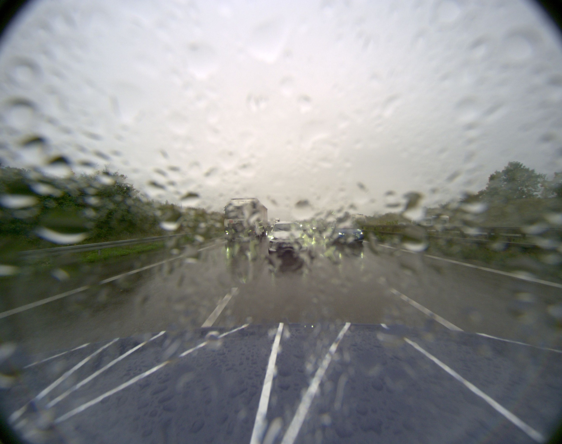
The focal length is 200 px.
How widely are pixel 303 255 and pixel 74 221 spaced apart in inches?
555

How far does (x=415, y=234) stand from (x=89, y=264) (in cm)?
1782

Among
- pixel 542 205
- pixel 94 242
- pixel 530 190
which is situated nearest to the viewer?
pixel 94 242

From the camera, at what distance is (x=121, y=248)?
36.7 ft

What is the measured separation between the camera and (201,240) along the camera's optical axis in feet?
68.0

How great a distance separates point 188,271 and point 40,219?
9602 millimetres

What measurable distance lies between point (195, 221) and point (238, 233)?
16237mm

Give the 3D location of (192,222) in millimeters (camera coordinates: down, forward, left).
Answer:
(-286, 29725, 13447)

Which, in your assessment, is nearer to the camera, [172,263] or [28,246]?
[172,263]

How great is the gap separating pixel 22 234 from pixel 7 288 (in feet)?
19.0

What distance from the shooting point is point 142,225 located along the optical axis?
18280mm

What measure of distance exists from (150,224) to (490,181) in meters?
71.9

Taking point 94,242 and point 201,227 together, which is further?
point 201,227

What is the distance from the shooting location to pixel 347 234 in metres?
12.9

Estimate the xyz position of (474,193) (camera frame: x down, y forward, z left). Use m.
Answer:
(-12.08, 78.45, -76.49)

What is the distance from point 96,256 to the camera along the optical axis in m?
9.97

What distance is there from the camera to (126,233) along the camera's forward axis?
16.1 meters

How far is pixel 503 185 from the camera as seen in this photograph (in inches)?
1952

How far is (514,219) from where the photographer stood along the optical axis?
28.7 m

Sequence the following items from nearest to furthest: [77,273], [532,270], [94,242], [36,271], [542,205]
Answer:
[532,270] < [36,271] < [77,273] < [94,242] < [542,205]

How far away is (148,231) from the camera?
18932 mm

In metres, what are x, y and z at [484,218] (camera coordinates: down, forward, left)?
(-0.87, 32.83, -33.64)

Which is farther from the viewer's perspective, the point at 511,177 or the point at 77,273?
the point at 511,177
